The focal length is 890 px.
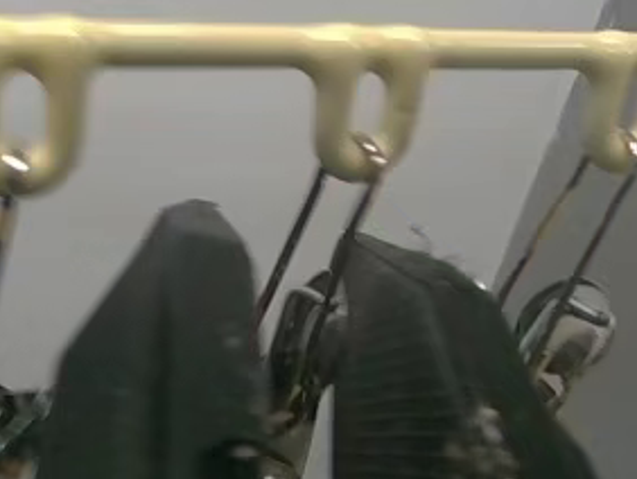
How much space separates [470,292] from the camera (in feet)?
0.287

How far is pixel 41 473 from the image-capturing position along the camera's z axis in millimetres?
71

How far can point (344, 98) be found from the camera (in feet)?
0.442

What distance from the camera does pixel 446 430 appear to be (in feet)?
0.241

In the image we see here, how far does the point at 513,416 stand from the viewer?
0.074 m

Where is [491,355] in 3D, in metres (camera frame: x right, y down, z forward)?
(0.015, 0.010, 0.080)

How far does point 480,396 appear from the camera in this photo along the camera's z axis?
0.246 ft

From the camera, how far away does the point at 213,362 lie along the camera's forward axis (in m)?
0.073

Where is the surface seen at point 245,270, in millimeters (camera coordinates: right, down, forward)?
(-7, 3, 86)

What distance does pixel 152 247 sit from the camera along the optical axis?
9.0cm

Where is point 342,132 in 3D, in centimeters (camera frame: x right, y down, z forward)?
(0.4, -1.7, 13.9)

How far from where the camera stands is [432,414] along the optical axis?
2.97 inches
